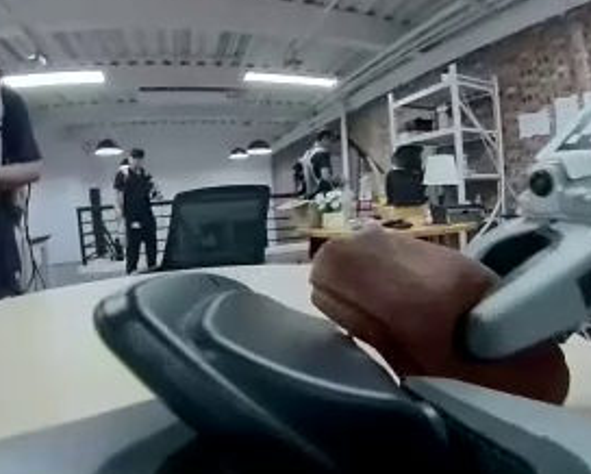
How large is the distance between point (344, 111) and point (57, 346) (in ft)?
17.193

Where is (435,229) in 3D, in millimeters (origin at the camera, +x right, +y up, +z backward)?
(622, 31, -1367)

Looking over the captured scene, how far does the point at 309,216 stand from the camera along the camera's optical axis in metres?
1.723

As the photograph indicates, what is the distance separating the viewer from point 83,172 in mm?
5249

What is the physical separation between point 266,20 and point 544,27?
2760 millimetres

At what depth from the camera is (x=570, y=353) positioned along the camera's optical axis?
245 mm

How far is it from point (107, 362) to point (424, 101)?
3.589m

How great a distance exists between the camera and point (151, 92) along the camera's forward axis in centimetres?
473.9

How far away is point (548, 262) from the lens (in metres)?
0.137

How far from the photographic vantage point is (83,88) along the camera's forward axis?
458.8 centimetres

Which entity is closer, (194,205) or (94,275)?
(194,205)

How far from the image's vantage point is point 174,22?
2.872 m

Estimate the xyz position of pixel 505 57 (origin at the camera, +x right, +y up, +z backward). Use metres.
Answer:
(1.988, 1.739, -2.492)

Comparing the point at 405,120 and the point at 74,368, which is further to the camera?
the point at 405,120

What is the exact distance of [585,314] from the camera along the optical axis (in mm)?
124

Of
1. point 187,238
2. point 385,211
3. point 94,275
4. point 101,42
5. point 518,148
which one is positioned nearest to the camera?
point 187,238

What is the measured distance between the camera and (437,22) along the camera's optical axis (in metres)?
2.779

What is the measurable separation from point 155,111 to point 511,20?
5226mm

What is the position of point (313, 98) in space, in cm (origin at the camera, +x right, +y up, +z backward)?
(27.5, 230.4, -516.5)

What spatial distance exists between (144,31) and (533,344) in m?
4.654

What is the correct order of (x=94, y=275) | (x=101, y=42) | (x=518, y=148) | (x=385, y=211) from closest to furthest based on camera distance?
1. (x=385, y=211)
2. (x=518, y=148)
3. (x=101, y=42)
4. (x=94, y=275)

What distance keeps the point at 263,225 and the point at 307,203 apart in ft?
1.531

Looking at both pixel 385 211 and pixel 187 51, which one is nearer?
pixel 385 211
